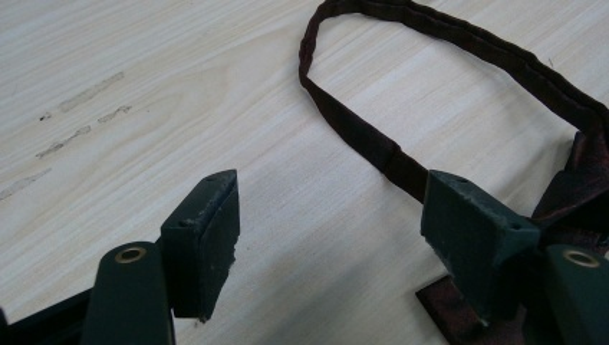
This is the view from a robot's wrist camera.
Input: Would you say the spot at 183,75 or the spot at 135,230 is farther from the camera?
Output: the spot at 183,75
Input: Would you say the spot at 341,71 or the spot at 267,217 is farther from the camera?
Output: the spot at 341,71
Input: Compute the depth of the spot at 509,121 in camera coordinates.
Output: 15.5 cm
Input: What depth would a depth sensor at the camera report for the spot at 73,130?
Output: 16.6 cm
Input: The spot at 132,157 — depth?
Output: 15.6 cm
Input: What is the true 3D distance from the spot at 132,157 to the spot at 267,217?
Output: 7.8 cm
Input: Report the point-to-point distance between the spot at 509,121 and the spot at 183,75.
Output: 17.7 cm
Input: Please compute the straight-line distance between the spot at 135,230 and the spot at 73,130.
Output: 7.4 cm
